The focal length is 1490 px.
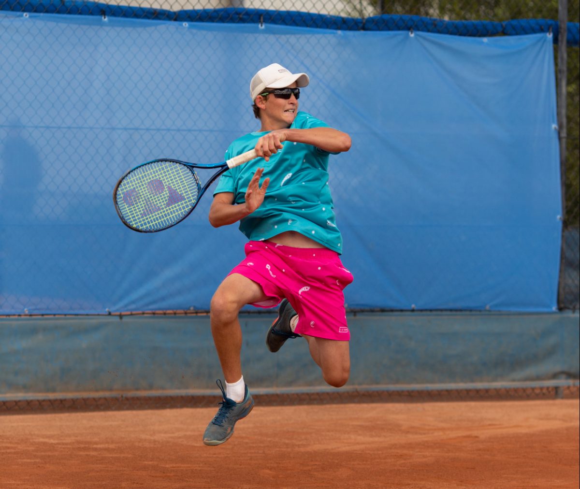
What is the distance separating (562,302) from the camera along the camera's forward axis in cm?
1257

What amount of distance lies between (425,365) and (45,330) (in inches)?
123

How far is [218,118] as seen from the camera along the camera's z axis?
1143 centimetres

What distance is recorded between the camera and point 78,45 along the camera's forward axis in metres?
11.0

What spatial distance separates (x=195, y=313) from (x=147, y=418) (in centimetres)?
105

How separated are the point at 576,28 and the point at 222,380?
4259 mm

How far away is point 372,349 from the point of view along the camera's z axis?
39.2 feet

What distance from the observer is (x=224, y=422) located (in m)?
6.89

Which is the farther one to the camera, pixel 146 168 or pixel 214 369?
pixel 214 369

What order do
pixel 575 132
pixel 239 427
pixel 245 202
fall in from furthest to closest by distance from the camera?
1. pixel 575 132
2. pixel 239 427
3. pixel 245 202

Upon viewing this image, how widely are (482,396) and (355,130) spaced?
8.79 ft

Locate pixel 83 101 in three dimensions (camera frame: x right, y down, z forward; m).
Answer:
(-1.53, -1.06, 11.02)

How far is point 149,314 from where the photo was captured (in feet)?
37.7

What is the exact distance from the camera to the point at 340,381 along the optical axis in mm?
7223

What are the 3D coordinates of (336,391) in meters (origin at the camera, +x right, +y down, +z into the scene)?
(0.38, 1.20, 12.12)

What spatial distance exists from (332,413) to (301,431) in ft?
3.55

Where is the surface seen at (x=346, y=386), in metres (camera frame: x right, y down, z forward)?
(0.45, 1.14, 11.89)

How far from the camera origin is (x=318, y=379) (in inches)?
466

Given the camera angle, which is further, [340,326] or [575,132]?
[575,132]

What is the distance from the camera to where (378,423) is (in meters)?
11.0

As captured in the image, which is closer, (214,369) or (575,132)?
(214,369)

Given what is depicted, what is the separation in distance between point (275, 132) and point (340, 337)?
129 centimetres

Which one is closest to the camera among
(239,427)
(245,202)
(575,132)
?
(245,202)
